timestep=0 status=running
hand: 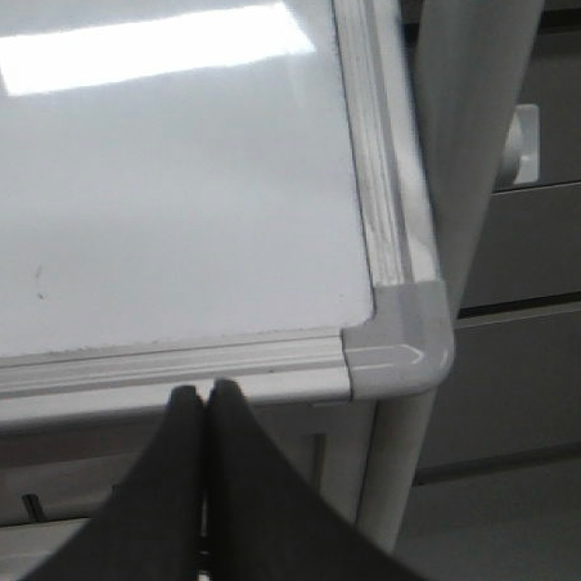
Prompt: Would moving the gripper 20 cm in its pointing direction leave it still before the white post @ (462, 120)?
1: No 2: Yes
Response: 1

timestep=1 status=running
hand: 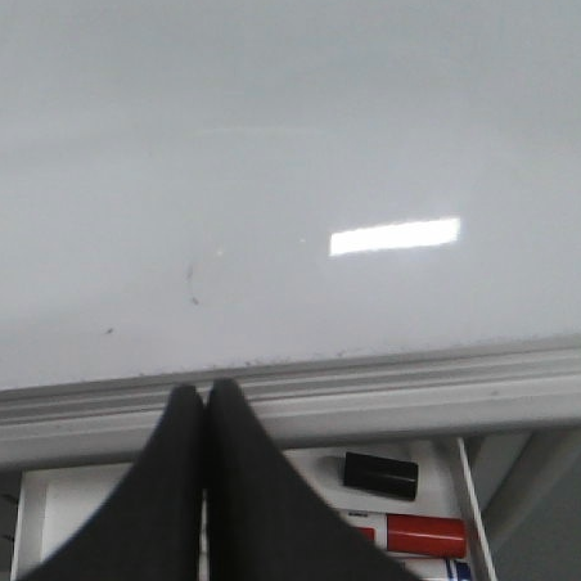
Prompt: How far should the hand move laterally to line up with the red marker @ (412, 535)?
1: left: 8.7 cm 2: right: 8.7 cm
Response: 2

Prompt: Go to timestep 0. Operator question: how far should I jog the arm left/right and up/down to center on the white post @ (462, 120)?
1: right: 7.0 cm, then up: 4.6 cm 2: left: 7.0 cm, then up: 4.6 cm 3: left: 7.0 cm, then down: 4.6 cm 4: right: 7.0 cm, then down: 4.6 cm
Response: 1

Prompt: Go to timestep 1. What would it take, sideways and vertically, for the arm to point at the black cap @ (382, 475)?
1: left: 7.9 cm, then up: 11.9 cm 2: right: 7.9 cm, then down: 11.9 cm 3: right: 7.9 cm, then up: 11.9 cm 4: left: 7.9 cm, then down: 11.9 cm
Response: 2

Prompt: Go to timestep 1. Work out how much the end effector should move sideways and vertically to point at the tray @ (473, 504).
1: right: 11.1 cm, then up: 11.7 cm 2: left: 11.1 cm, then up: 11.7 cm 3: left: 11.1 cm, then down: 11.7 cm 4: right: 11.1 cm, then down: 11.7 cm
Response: 4

